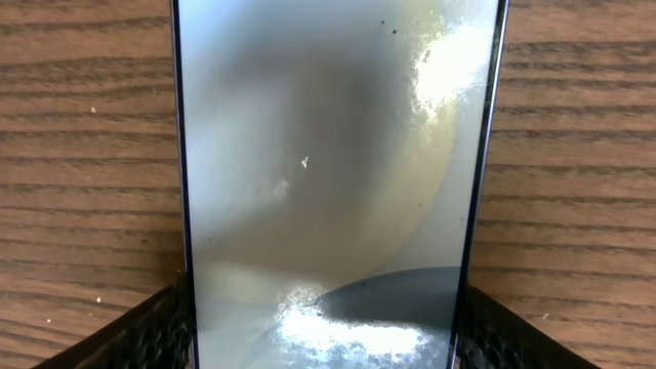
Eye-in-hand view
**Question:** What is the distance between the camera and the phone near 328,154? Use m. No need to be exact. Use a full sentence.
**Answer:** The distance from the camera to the phone near 328,154 comes out to 0.09m.

**Question:** depth from camera for pixel 252,256
Use m. No need to be exact. Use a full sentence.
**Answer:** From the viewpoint of this photo, pixel 252,256 is 0.09m away.

**Question:** Depth estimate for pixel 575,140, please. Use m. No need to be exact. Use a full sentence.
**Answer:** Pixel 575,140 lies at roughly 0.09m from the camera.

**Question:** What depth would a depth sensor at the camera report for pixel 530,232? Use m. No need to be exact. Use a full sentence.
**Answer:** Pixel 530,232 sits 0.09m from the camera.

**Question:** Next, the distance between the phone near 328,154 and pixel 530,232. Use m. No need to be exact. Use a full sentence.
**Answer:** A string stretched from the phone near 328,154 to pixel 530,232 would measure 0.06m.

**Question:** What's the depth of pixel 298,100 in this frame? Use m. No need to be exact. Use a full sentence.
**Answer:** The distance from the camera to pixel 298,100 is 0.08m.

**Question:** So how far away from us is pixel 560,244 in this picture? Use m. No need to be exact. Use a full sentence.
**Answer:** The camera is separated from pixel 560,244 by 0.09m.

**Question:** Guess how far pixel 220,15 is from the lens. Use m. No need to be exact. Use a full sentence.
**Answer:** From where the picture was taken, pixel 220,15 is about 0.08m away.

